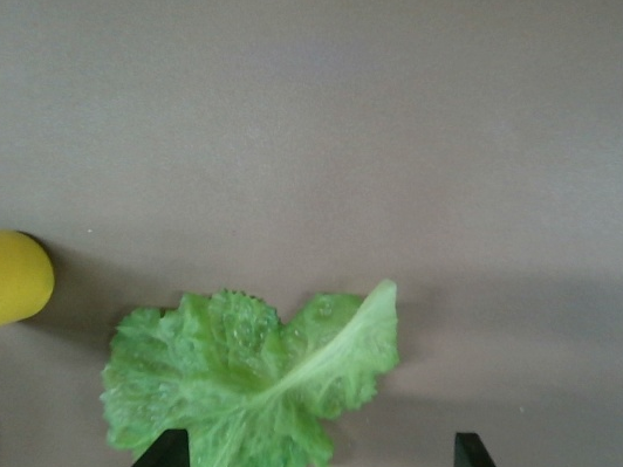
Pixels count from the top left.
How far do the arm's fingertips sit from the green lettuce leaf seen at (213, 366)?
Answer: 8.5 centimeters
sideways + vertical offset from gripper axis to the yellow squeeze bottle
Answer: Left: 14.6 centimeters, up: 5.8 centimeters
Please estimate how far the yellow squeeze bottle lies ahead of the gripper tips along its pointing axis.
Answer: 5.2 centimeters
